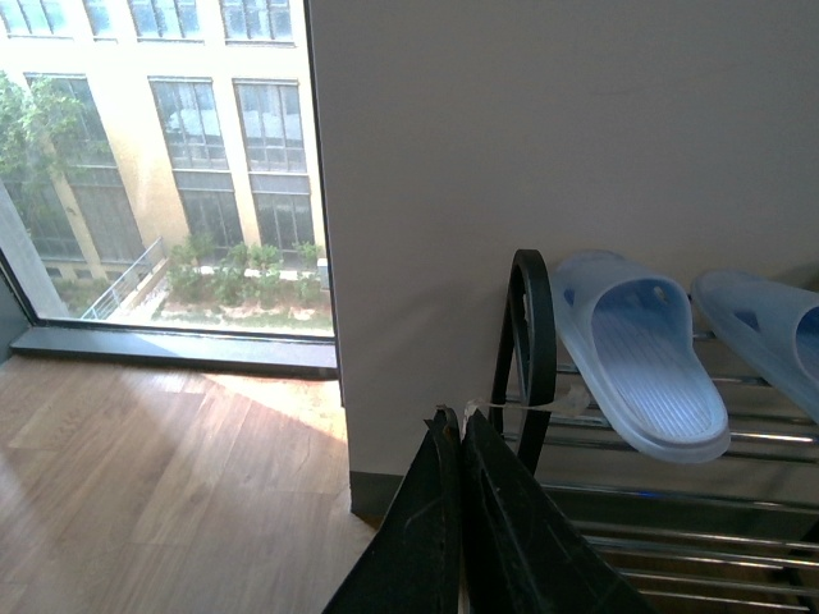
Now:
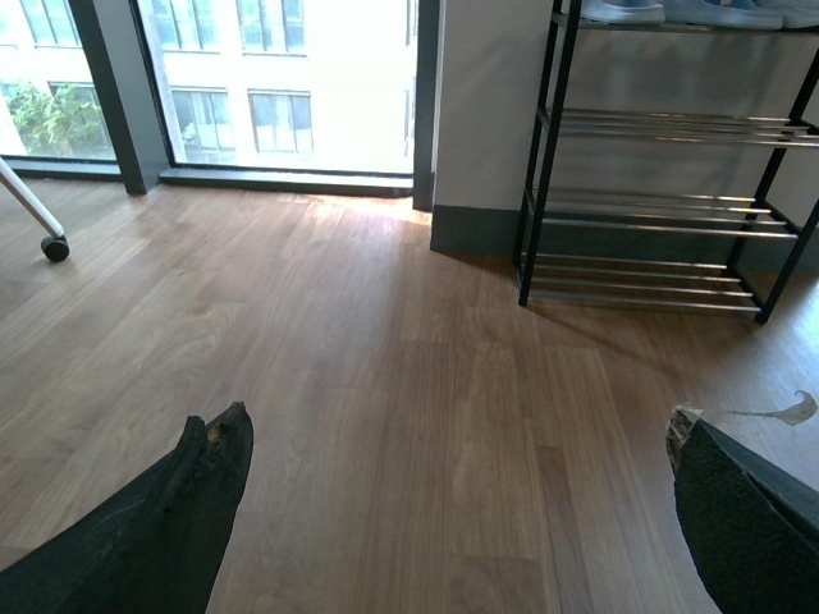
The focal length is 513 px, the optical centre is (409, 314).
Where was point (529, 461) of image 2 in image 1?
hidden
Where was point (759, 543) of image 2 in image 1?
on the gripper
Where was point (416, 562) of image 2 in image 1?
hidden
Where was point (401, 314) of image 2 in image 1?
hidden
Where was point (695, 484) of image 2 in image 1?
on the gripper
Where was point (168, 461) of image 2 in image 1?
on the gripper
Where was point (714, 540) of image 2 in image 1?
on the gripper
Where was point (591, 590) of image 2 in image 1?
out of view
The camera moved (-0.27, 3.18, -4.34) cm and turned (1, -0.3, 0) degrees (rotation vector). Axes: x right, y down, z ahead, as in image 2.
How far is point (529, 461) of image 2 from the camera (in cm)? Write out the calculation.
Same point in image 1: hidden, so can't triangulate
Estimated depth ≈ 71.6 cm
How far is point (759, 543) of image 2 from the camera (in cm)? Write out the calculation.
Same point in image 1: it moves with the camera, so can't triangulate
Estimated depth ≈ 7.5 cm
